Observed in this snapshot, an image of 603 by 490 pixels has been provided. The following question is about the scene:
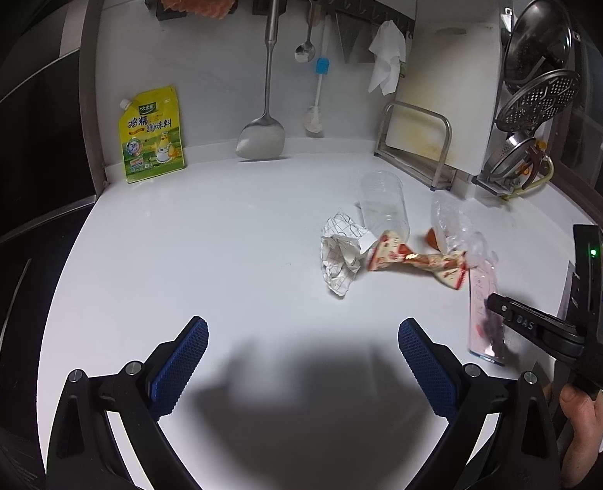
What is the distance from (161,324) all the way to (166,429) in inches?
3.49

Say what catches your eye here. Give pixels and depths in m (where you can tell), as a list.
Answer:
- white counter [211, 245]: 0.249 m
- red-and-cream snack wrapper [418, 263]: 0.224 m
- hanging spatula [263, 137]: 0.413 m
- brush [315, 117]: 0.484 m
- clear plastic cup [383, 204]
- crumpled checked paper [341, 257]: 0.207 m

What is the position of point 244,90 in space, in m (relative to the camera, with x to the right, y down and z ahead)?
(-0.115, -0.311, 0.397)

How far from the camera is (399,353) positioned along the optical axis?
166mm

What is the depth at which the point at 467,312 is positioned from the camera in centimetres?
20.2

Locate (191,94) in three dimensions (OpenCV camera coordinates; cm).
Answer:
(-21.4, -29.6, 35.9)

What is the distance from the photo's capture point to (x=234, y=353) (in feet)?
0.52

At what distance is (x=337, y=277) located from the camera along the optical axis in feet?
0.70

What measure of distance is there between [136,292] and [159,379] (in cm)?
16.5

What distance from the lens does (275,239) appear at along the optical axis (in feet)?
0.88

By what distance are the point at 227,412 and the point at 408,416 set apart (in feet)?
0.41

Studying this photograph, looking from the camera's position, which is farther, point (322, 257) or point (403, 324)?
point (322, 257)

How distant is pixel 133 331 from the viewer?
0.15 meters

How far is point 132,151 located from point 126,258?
264 mm

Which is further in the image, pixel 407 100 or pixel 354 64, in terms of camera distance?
pixel 407 100

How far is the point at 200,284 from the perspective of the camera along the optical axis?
0.670ft

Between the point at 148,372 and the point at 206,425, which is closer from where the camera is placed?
the point at 148,372

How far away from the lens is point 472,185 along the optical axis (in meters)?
0.45
